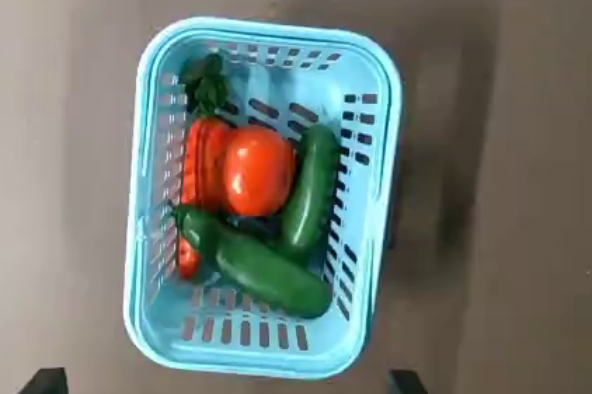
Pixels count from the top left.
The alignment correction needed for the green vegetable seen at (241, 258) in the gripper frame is 1.1 cm left and 5.5 cm down.
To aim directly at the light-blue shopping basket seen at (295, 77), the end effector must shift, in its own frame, up.
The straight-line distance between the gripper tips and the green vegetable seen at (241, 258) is 35.2 cm.
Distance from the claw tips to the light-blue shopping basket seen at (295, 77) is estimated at 42.9 cm.
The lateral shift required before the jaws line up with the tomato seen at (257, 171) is 0.4 cm right.
